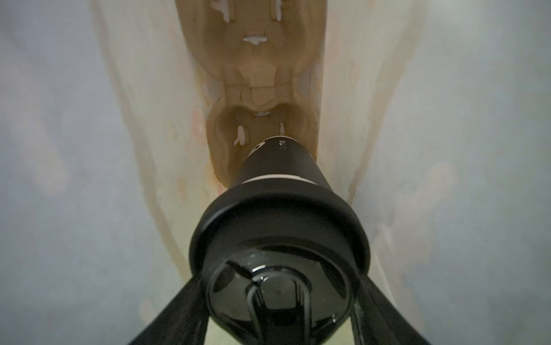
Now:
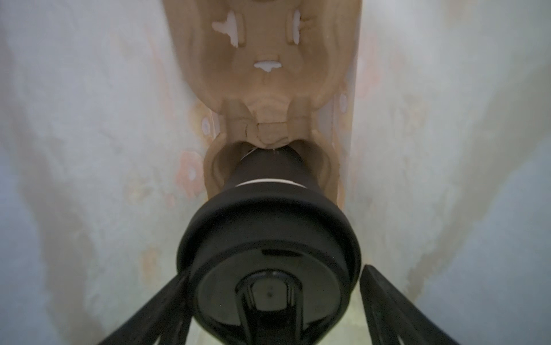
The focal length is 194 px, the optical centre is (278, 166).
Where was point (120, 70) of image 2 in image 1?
[128, 72]
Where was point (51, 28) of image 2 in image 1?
[64, 38]
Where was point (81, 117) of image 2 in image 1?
[97, 114]
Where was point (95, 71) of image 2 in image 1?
[107, 74]
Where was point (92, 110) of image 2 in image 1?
[106, 107]
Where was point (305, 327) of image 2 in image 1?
on the gripper
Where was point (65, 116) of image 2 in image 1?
[82, 114]
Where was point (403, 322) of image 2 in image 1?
on the gripper
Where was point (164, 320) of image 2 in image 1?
on the gripper
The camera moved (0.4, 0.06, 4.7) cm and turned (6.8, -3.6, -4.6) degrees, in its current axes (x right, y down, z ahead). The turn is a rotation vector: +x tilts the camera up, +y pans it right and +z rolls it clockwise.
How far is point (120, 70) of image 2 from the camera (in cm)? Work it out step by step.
Match in image 1: (128, 72)
Lens distortion: small, but non-square pixels can throw off triangulation
Estimated depth ≈ 16.1 cm
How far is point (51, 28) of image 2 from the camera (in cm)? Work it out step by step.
Match in image 1: (64, 38)
Lens distortion: small, but non-square pixels can throw off triangulation
Estimated depth ≈ 15.0 cm
